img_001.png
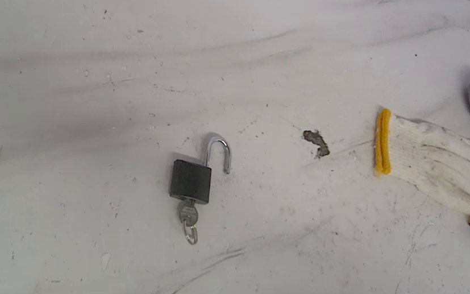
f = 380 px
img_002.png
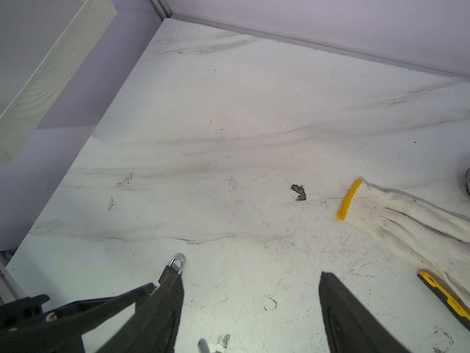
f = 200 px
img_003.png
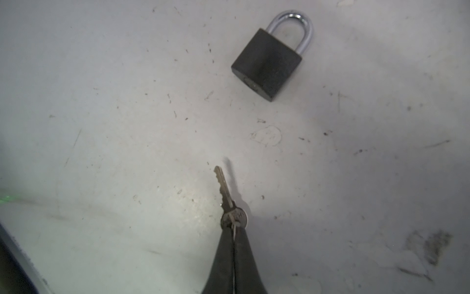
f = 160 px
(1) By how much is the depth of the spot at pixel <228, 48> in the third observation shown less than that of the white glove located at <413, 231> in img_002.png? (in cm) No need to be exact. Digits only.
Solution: 14
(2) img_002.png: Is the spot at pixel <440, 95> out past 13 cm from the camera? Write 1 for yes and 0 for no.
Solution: 1
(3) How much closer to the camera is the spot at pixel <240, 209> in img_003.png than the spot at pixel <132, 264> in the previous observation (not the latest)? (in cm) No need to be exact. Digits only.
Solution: 29
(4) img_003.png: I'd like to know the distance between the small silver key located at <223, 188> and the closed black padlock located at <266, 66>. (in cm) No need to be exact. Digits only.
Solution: 7
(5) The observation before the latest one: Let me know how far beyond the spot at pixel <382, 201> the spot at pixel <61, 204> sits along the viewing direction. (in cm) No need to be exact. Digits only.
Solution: 21
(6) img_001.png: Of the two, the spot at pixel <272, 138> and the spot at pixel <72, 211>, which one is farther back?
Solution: spot at pixel <272, 138>
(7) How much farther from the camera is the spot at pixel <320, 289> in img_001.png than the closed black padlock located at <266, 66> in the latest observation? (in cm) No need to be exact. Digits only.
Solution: 26
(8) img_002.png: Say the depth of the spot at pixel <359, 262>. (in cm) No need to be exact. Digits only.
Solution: 28
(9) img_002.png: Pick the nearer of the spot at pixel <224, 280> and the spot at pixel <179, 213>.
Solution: spot at pixel <224, 280>
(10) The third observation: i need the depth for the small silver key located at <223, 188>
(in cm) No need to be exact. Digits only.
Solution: 10
